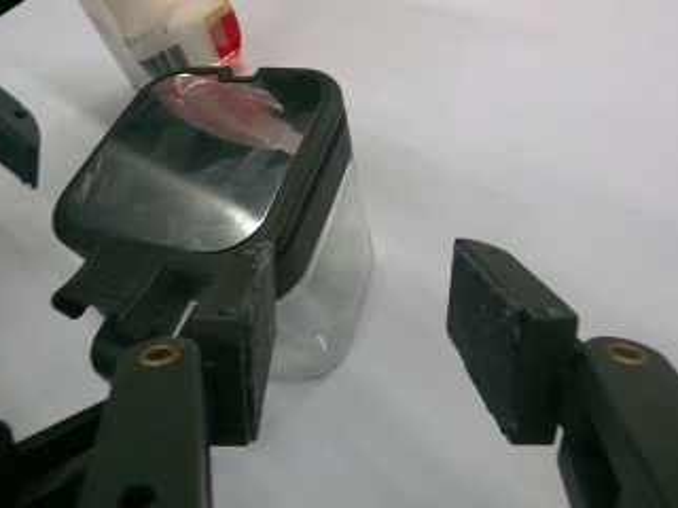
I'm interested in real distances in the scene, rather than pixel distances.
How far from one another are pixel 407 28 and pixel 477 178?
0.136 meters

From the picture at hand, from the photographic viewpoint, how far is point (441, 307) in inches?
7.28

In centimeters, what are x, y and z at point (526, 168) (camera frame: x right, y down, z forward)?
(8.7, -4.0, 21.5)

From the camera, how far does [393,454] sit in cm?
15.8

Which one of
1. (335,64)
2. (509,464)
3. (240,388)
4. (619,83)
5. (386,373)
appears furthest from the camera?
(335,64)

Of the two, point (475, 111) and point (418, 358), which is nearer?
point (418, 358)

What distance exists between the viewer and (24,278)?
0.237 metres

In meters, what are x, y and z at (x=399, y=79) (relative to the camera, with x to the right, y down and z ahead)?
(0.035, -0.102, 0.269)

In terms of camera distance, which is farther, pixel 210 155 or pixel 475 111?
pixel 475 111

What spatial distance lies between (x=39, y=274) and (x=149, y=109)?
0.480 feet

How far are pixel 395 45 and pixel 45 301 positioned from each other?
0.246 metres

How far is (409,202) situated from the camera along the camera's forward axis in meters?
0.217

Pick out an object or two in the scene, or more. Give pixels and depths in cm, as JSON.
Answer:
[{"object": "container", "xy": [208, 200], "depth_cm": 12.2}]

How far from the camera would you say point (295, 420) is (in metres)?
0.171

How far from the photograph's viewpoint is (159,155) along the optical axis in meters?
0.132

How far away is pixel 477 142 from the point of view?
22.9 cm

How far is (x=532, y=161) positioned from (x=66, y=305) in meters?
0.198

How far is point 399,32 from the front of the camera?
29.4 centimetres
